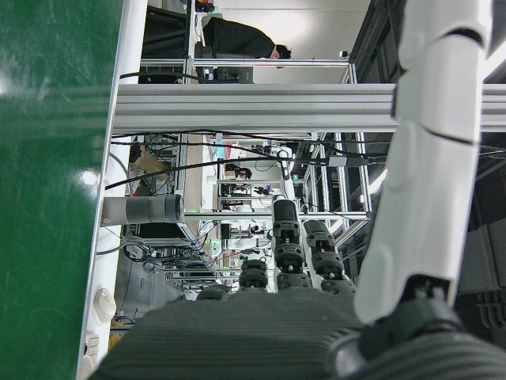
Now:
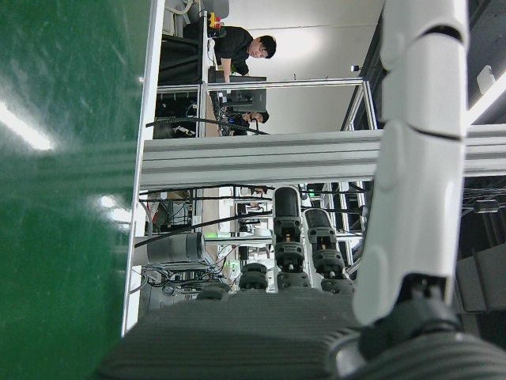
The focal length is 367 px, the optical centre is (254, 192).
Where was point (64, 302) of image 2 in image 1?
[39, 175]
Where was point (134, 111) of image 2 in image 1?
[112, 37]
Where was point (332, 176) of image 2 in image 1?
[303, 125]
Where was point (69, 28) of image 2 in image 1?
out of view
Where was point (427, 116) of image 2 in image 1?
moved
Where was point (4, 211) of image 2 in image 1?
out of view
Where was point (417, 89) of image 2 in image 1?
moved
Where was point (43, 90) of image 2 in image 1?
out of view
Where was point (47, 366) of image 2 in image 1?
[23, 222]
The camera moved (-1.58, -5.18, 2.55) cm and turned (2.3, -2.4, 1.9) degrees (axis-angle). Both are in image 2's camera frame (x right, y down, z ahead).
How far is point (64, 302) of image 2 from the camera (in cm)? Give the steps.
Same point in image 1: (39, 175)
Lens distortion: small
Without the rotation = (39, 175) rotated by (-2.3, 2.4, -1.9) degrees = (59, 197)
Shift in y = 197 − 302 = -105 px
Pixels from centre = 197 − 192 = 5 px
Depth = (focal length × move down − pixels from centre × move ahead) / shift = (367 × (-5.18) − 5 × 2.55) / (-105) = (-1901.06 − 12.75) / (-105) = -1913.81 / (-105) = 18.2 cm
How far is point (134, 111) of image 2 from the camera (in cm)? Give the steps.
Same point in image 1: (112, 37)
Lens distortion: small
Without the rotation = (112, 37) rotated by (-2.3, 2.4, -1.9) degrees = (127, 61)
Shift in y = 61 − 111 = -50 px
Pixels from centre = 61 − 192 = -131 px
Depth = (focal length × move down − pixels from centre × move ahead) / shift = (367 × (-5.18) − (-131) × 2.55) / (-50) = (-1901.06 − (-334.05)) / (-50) = -1567.01 / (-50) = 31.3 cm
